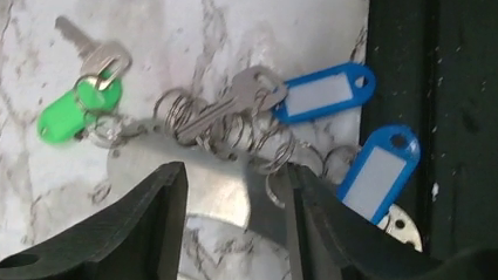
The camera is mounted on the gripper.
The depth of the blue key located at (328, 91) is 21.0 cm.
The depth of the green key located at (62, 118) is 23.4 cm.
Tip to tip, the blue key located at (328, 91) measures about 4.7 cm.
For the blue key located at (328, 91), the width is 2.1 cm.
